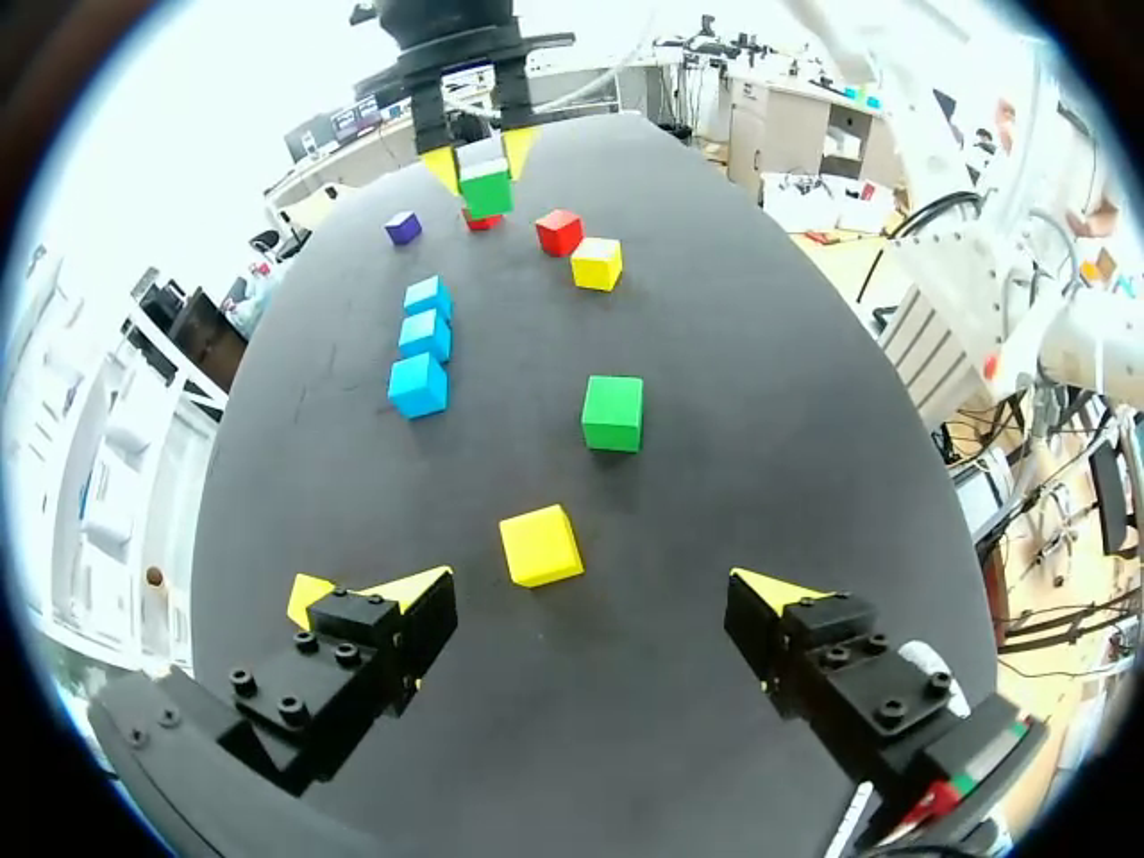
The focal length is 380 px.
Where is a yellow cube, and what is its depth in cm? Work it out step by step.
Location: (542, 553)
Opposite edges: (530, 514), (549, 581)
Apparent size = √((549 − 530)² + (581 − 514)²) = 70 px
Real size ≈ 3.2 cm
Distance from the camera = focal length × real size / apparent size = 380 × 3.2 / 70 = 17.4 cm
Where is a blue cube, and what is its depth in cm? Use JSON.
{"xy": [419, 383], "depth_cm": 22.1}
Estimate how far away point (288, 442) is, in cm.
25.6
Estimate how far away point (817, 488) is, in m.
0.187
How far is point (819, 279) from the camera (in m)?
0.267
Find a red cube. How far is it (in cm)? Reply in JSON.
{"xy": [562, 227], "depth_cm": 28.6}
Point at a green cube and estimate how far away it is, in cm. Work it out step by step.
Location: (614, 401)
Opposite edges: (610, 449), (613, 377)
Apparent size = √((613 − 610)² + (449 − 377)²) = 72 px
Real size ≈ 3.9 cm
Distance from the camera = focal length × real size / apparent size = 380 × 3.9 / 72 = 20.6 cm
